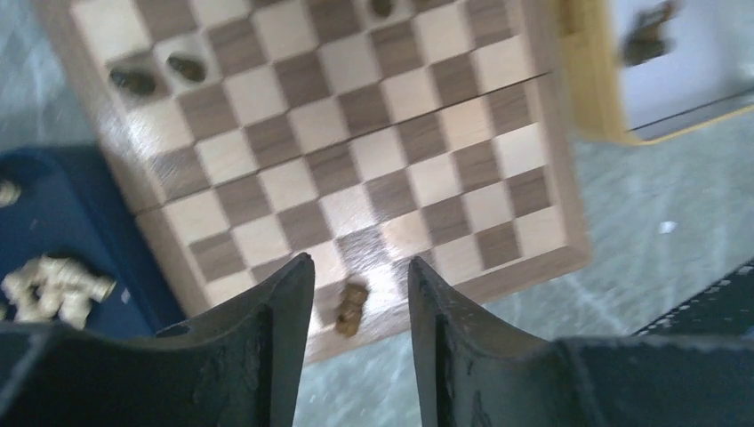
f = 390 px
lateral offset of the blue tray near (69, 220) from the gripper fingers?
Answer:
207 millimeters left
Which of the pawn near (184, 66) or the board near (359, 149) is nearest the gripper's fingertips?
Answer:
the board
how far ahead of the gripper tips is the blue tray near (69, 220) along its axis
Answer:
roughly 81 millimeters
